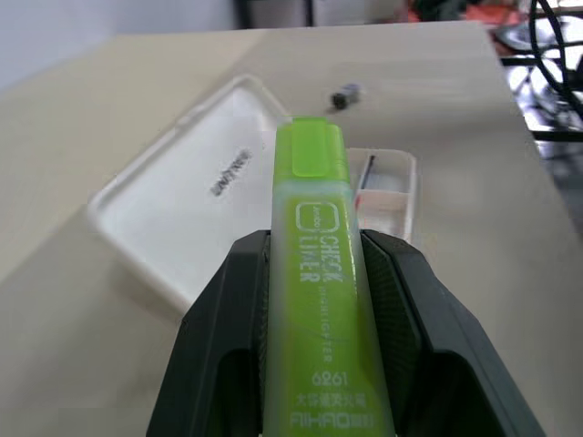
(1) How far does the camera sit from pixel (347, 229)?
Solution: Maybe 89 mm.
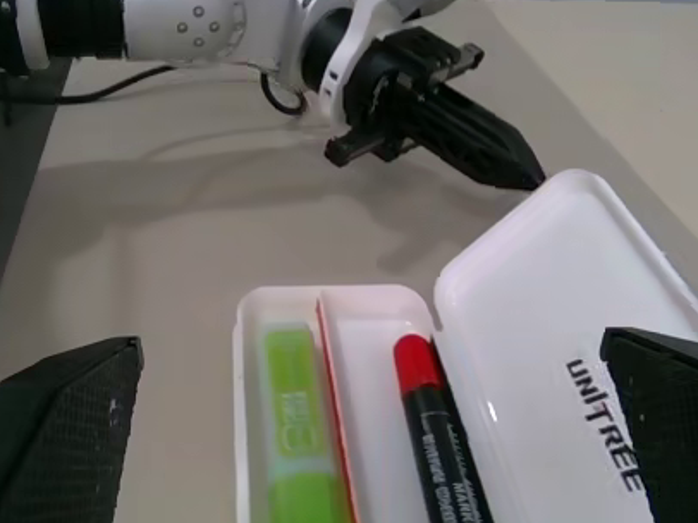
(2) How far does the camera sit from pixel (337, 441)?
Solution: Maybe 267 mm.
